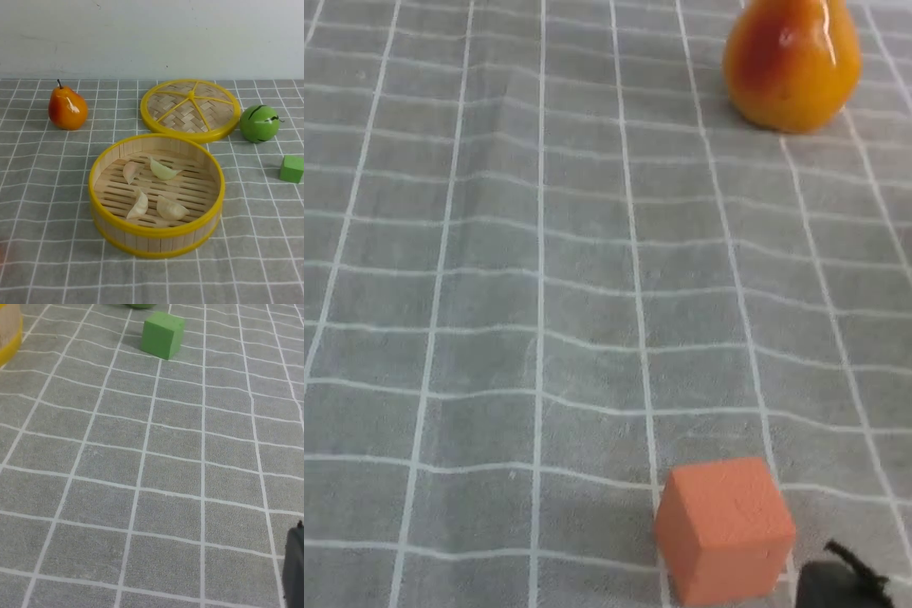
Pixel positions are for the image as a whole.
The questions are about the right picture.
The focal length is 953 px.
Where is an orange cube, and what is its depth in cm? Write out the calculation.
Position in the image: (725, 528)
Opposite edges: (714, 462), (735, 601)
Size in the image = √((735 − 714)² + (601 − 462)²) = 141 px
Real size ≈ 5.0 cm
Distance from the camera = focal length × real size ÷ size in the image = 953 × 5.0 ÷ 141 = 33.8 cm
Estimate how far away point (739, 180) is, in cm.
53.1
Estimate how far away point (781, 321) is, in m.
0.451
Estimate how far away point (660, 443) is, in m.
0.391
